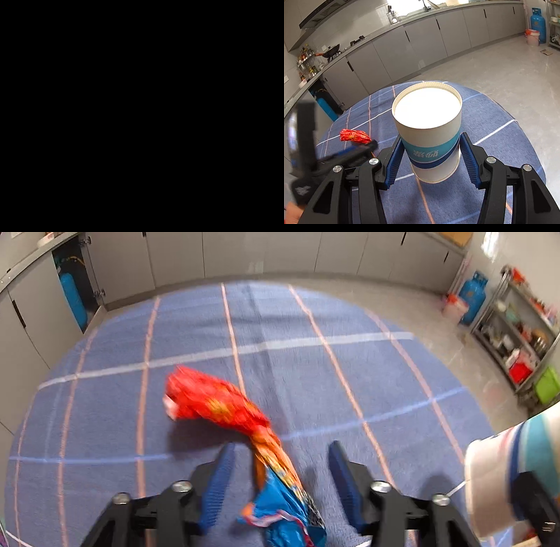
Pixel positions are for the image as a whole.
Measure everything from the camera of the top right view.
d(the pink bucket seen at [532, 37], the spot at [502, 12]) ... 66 centimeters
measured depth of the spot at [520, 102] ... 85 centimeters
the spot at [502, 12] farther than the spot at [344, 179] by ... 132 centimeters
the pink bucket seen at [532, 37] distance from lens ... 127 centimeters
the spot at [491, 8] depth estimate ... 131 centimeters
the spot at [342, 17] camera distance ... 133 centimeters
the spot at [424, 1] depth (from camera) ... 141 centimeters
